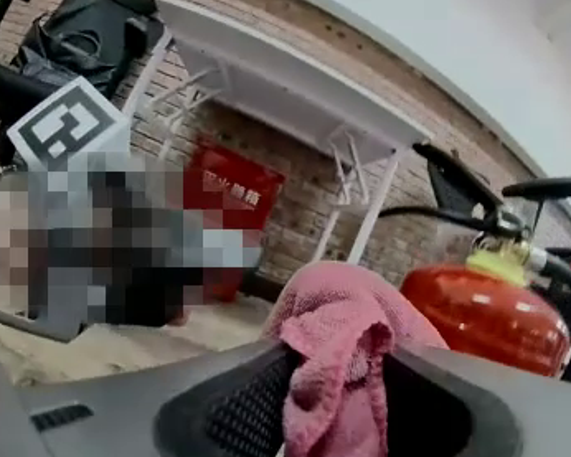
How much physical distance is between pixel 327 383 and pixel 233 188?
86.7cm

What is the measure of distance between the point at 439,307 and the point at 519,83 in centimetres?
207.5

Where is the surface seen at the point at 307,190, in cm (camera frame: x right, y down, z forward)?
(9.8, -17.1, 111.8)

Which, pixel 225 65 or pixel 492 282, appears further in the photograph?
pixel 225 65

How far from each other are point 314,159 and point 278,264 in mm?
509

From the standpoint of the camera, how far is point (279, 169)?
109.4 cm

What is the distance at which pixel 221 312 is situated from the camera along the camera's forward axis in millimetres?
859

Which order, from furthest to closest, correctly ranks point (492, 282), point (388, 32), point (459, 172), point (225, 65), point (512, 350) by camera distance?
point (388, 32) > point (225, 65) > point (459, 172) > point (492, 282) > point (512, 350)

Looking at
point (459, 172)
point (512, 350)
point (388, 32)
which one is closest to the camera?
point (512, 350)

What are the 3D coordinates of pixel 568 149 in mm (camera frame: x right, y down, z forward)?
(2300, -643, 1186)

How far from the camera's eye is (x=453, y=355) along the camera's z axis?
0.074 m

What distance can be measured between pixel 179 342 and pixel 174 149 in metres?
0.798

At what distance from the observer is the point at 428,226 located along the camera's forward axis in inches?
47.66

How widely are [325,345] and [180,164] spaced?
1.123 meters

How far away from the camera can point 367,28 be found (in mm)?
1024

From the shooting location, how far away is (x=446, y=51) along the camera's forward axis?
103.0 cm

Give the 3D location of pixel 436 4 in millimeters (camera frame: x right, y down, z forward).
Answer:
(847, -1378, 995)

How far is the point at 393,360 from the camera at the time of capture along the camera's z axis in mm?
88

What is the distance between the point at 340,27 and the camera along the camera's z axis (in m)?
1.065

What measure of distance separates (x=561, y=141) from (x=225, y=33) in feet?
8.015

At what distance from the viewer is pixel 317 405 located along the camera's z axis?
8.9cm

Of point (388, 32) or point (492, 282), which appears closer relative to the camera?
point (492, 282)

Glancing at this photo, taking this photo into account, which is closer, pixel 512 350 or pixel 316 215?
pixel 512 350
